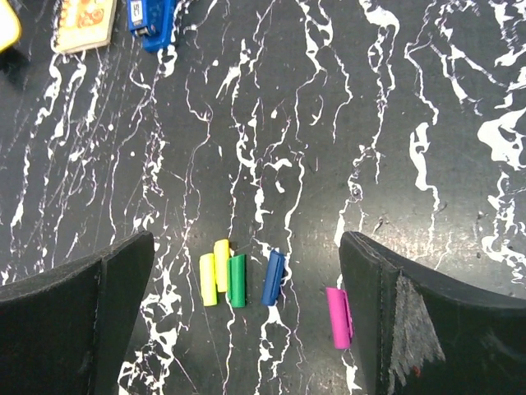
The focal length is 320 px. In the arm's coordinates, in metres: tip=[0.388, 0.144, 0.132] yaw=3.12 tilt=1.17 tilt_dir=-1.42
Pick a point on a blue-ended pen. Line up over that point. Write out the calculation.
Blue-ended pen: pixel (276, 261)
Going straight down, the gripper lands at: (304, 257)
Offset right in the picture ≈ -0.020 m
Offset up in the picture ≈ -0.003 m
Picture right, in the arm's axes = (cos(yaw), sin(yaw)) = (cos(3.12), sin(3.12)) = (-1.000, 0.022)
Picture up, in the arm's axes = (-sin(yaw), cos(yaw)) = (-0.022, -1.000)
Move = offset right × picture right + offset up × picture up = -0.020 × (-1.000, 0.022) + (-0.003) × (-0.022, -1.000) = (0.020, 0.003) m
New position = tip + move = (0.388, 0.144) + (0.020, 0.003) = (0.408, 0.147) m
Distance to move = √(0.020² + 0.003²) = 0.02022 m
Lined up already (within 0.02 m)? 0.02022 ≥ 0.02, so no
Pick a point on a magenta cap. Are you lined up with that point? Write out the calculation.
Magenta cap: pixel (337, 296)
Going straight down, the gripper lands at: (304, 257)
Offset right in the picture ≈ 0.025 m
Offset up in the picture ≈ -0.029 m
Picture right, in the arm's axes = (cos(yaw), sin(yaw)) = (cos(3.12), sin(3.12)) = (-1.000, 0.022)
Picture up, in the arm's axes = (-sin(yaw), cos(yaw)) = (-0.022, -1.000)
Move = offset right × picture right + offset up × picture up = 0.025 × (-1.000, 0.022) + (-0.029) × (-0.022, -1.000) = (-0.024, 0.030) m
New position = tip + move = (0.388, 0.144) + (-0.024, 0.030) = (0.364, 0.174) m
Distance to move = √((-0.024)² + 0.030²) = 0.038 m
Lined up (within 0.02 m)? 0.038 ≥ 0.02, so no
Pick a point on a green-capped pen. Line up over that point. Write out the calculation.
Green-capped pen: pixel (236, 262)
Going straight down, the gripper lands at: (304, 257)
Offset right in the picture ≈ -0.054 m
Offset up in the picture ≈ -0.004 m
Picture right, in the arm's axes = (cos(yaw), sin(yaw)) = (cos(3.12), sin(3.12)) = (-1.000, 0.022)
Picture up, in the arm's axes = (-sin(yaw), cos(yaw)) = (-0.022, -1.000)
Move = offset right × picture right + offset up × picture up = -0.054 × (-1.000, 0.022) + (-0.004) × (-0.022, -1.000) = (0.054, 0.003) m
New position = tip + move = (0.388, 0.144) + (0.054, 0.003) = (0.442, 0.147) m
Distance to move = √(0.054² + 0.003²) = 0.054 m
Lined up already (within 0.02 m)? 0.054 ≥ 0.02, so no
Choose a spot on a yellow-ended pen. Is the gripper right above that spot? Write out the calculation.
Yellow-ended pen: pixel (207, 271)
Going straight down, the gripper lands at: (304, 257)
Offset right in the picture ≈ -0.081 m
Offset up in the picture ≈ -0.010 m
Picture right, in the arm's axes = (cos(yaw), sin(yaw)) = (cos(3.12), sin(3.12)) = (-1.000, 0.022)
Picture up, in the arm's axes = (-sin(yaw), cos(yaw)) = (-0.022, -1.000)
Move = offset right × picture right + offset up × picture up = -0.081 × (-1.000, 0.022) + (-0.010) × (-0.022, -1.000) = (0.081, 0.008) m
New position = tip + move = (0.388, 0.144) + (0.081, 0.008) = (0.469, 0.152) m
Distance to move = √(0.081² + 0.008²) = 0.081 m
Lined up (within 0.02 m)? 0.081 ≥ 0.02, so no
